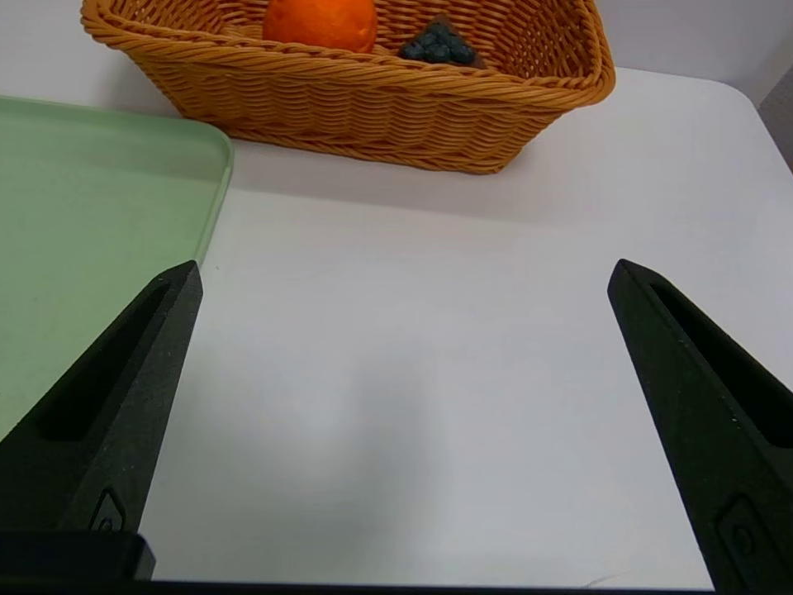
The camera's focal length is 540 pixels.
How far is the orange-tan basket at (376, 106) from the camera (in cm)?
30.9
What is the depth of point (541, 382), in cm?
27.8
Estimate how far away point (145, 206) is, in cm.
32.3
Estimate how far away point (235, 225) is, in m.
0.324
